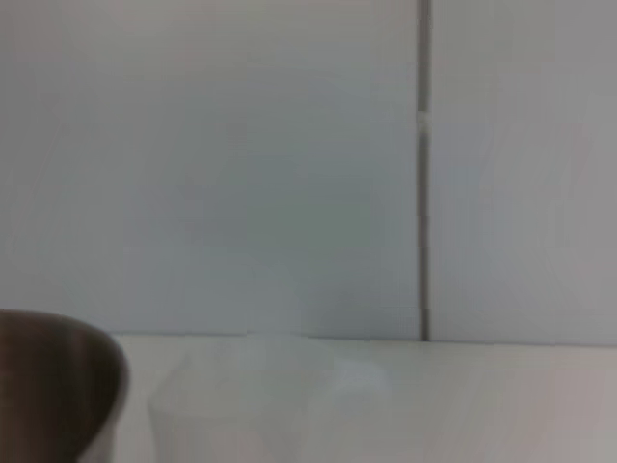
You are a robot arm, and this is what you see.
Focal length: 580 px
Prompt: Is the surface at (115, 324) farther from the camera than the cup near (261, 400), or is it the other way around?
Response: surface at (115, 324)

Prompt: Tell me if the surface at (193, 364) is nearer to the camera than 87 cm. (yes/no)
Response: Yes

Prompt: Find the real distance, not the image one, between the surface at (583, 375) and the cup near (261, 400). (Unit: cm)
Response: 20.7

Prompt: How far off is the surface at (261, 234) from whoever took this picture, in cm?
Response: 43.7

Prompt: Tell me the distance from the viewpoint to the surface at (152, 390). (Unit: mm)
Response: 390

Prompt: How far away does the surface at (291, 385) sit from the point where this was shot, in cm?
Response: 38.6

